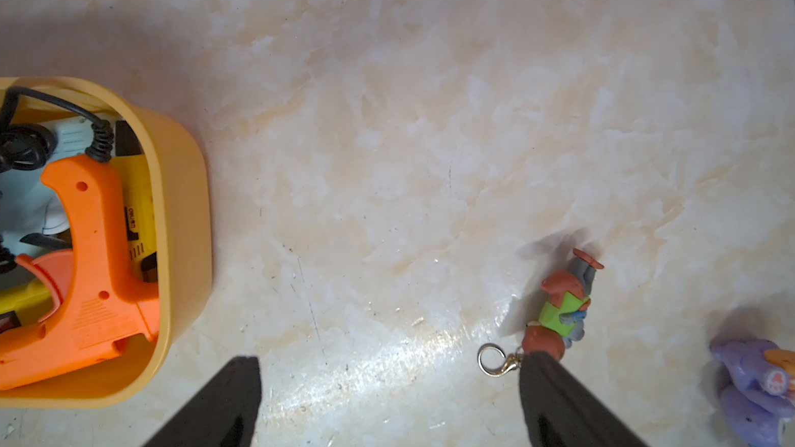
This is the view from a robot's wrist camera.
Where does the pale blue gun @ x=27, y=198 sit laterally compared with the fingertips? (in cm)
The lateral move that lines the hand up with the pale blue gun @ x=27, y=198 is 23.2 cm to the left.
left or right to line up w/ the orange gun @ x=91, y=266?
Aligning the TCP with the orange gun @ x=91, y=266 requires a shift to the left.
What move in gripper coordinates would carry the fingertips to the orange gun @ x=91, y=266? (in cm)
The TCP reaches the orange gun @ x=91, y=266 after a tool-frame translation of 16.2 cm to the left, 3.1 cm down and 8.5 cm forward.
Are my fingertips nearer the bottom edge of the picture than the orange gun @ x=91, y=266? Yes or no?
Yes.
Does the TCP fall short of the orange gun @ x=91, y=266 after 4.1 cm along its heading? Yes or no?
Yes
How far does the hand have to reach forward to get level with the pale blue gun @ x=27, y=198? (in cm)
The along-axis distance from the fingertips to the pale blue gun @ x=27, y=198 works out to 12.9 cm.
